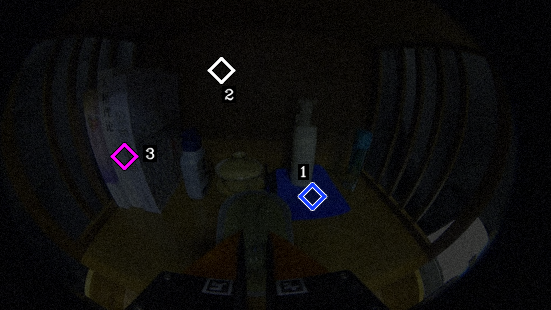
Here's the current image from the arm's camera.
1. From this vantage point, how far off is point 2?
About 30.1 centimetres from the camera.
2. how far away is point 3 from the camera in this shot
Roughly 18.1 centimetres.
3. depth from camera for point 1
It's 29.8 centimetres away.
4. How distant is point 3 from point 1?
Best guess: 31.1 centimetres.
